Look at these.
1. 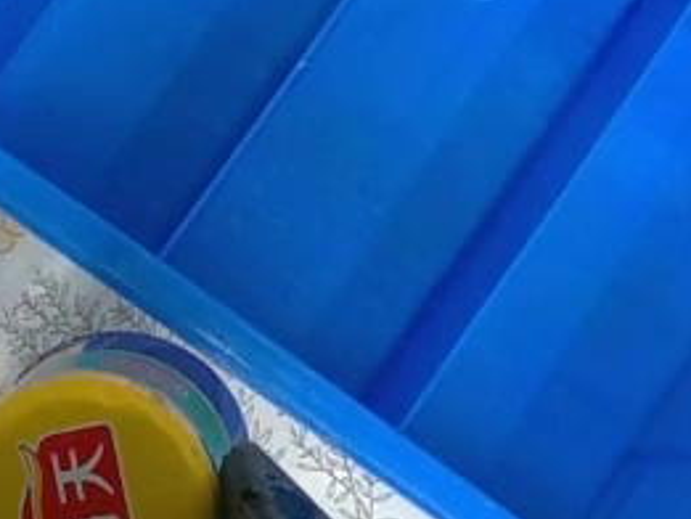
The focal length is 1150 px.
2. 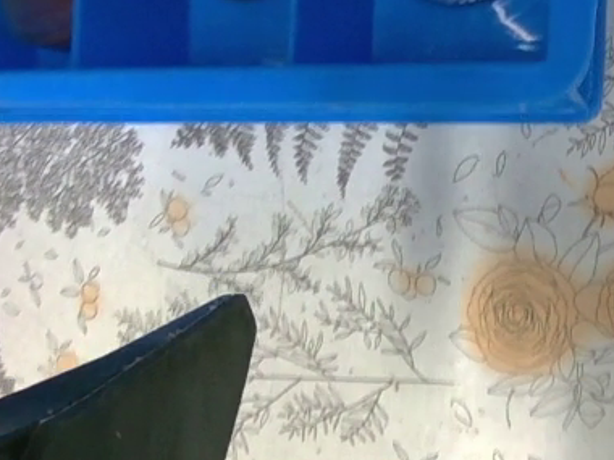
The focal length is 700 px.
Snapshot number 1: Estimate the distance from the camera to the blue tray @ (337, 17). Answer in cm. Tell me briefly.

It's roughly 39.0 centimeters from the lens.

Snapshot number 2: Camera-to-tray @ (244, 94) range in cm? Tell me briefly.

Estimated at 19.4 centimeters.

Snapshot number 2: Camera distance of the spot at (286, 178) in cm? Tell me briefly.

Around 28.8 centimeters.

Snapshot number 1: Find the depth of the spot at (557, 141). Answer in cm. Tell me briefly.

Looks like 39.6 centimeters.

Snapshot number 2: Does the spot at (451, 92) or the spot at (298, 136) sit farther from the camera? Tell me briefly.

I think the spot at (298, 136).

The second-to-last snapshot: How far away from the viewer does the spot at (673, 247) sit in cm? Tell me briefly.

It's about 41.3 centimeters away.

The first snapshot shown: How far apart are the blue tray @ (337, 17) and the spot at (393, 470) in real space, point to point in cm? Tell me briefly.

Around 16.1 centimeters, point to point.

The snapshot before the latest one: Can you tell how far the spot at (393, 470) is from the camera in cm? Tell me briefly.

That's 30.1 centimeters.

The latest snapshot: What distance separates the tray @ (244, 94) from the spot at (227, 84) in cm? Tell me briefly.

I get 0.6 centimeters.

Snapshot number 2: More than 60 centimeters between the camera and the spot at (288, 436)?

no

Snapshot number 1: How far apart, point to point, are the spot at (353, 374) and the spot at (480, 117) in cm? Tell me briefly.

About 9.6 centimeters.

